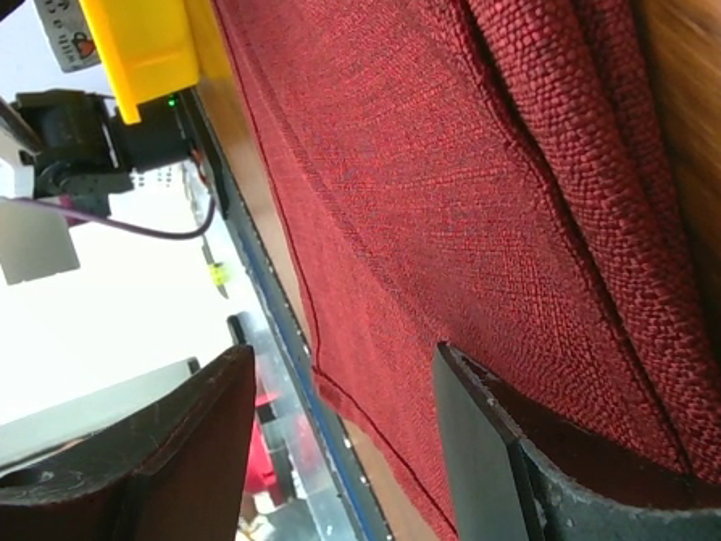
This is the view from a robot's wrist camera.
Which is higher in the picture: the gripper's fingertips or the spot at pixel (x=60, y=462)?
The gripper's fingertips

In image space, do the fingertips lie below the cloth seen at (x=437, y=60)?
Yes

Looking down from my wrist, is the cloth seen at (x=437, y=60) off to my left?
No

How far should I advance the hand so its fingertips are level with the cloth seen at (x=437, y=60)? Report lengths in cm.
1.4cm

